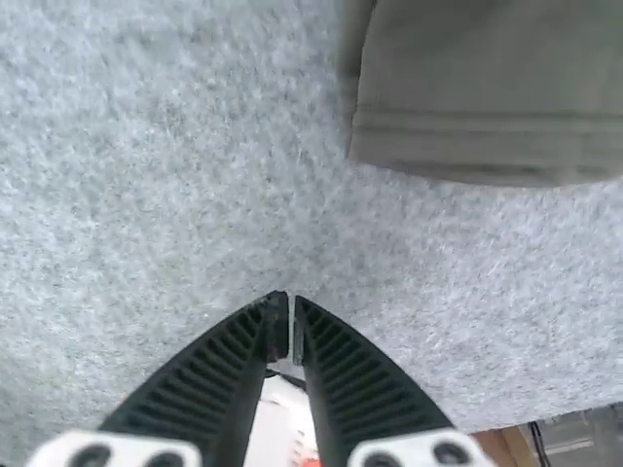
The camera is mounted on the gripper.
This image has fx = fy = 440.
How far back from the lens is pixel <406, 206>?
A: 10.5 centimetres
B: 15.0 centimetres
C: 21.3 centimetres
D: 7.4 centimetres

C

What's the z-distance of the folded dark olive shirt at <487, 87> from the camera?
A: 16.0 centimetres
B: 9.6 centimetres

A

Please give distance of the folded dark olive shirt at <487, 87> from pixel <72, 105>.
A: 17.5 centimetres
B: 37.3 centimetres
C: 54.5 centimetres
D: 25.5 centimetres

A

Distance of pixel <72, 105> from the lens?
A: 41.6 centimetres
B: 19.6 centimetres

B

